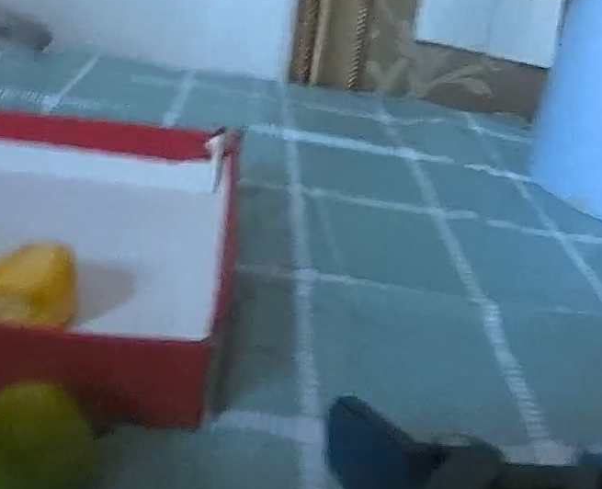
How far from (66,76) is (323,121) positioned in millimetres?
225

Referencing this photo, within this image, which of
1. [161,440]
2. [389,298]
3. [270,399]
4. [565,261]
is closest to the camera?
[161,440]

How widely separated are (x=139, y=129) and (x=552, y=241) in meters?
0.27

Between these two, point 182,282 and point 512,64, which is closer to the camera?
point 182,282

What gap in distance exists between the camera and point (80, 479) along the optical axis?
171 mm

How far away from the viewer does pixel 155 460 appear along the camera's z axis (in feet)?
0.66

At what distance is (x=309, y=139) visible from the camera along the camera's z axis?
51.2cm

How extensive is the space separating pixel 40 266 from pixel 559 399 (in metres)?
0.22

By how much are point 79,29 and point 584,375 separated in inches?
28.17

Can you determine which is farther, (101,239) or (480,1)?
(480,1)

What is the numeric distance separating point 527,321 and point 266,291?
13.1 centimetres

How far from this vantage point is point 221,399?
0.763 ft

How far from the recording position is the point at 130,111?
1.635 feet

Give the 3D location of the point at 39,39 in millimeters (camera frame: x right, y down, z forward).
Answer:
(-258, -211, 637)

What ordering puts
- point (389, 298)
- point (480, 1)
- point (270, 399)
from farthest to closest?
point (480, 1)
point (389, 298)
point (270, 399)

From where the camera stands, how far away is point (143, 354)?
0.650ft

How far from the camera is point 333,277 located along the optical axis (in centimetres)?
33.0

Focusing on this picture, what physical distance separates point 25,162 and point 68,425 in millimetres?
229

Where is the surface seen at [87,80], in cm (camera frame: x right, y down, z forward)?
(-18.1, -14.3, 56.2)

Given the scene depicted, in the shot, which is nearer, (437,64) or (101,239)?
(101,239)

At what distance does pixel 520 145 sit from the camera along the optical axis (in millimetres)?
618

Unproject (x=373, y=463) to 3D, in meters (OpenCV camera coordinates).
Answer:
(0.014, 0.038, 0.116)

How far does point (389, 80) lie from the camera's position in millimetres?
758
